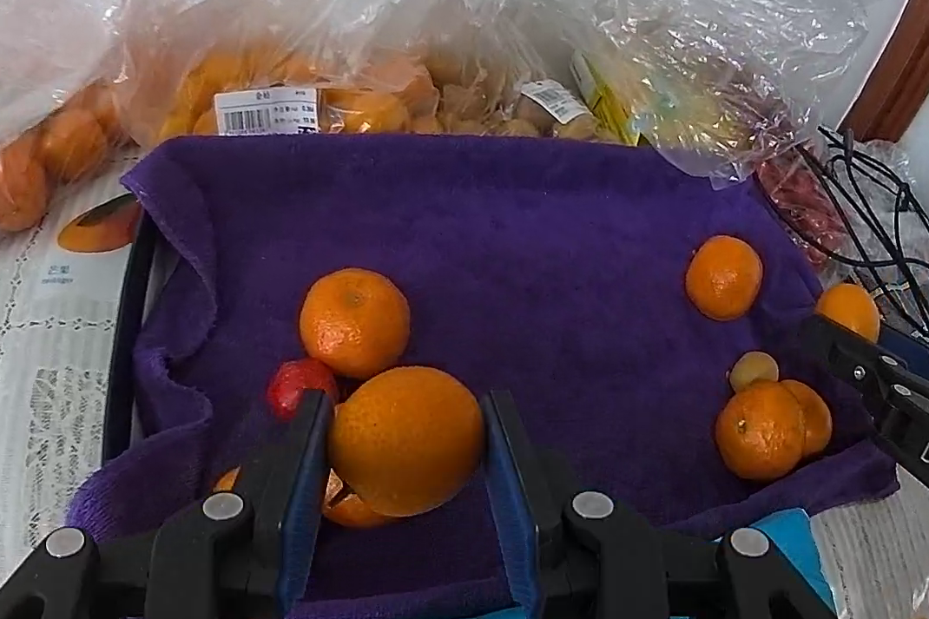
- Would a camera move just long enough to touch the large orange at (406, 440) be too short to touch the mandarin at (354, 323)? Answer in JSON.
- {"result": "yes"}
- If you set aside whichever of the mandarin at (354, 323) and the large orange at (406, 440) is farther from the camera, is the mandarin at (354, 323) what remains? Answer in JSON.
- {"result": "no"}
